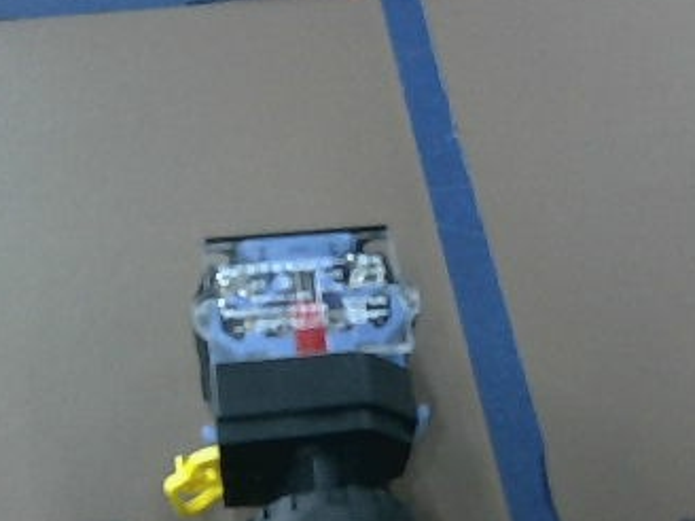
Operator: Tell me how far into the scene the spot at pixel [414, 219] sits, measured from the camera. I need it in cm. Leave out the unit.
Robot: 21.7
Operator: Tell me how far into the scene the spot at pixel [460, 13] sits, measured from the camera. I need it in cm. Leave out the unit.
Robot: 26.3
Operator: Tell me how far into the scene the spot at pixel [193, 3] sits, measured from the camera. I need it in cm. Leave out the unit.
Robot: 25.1
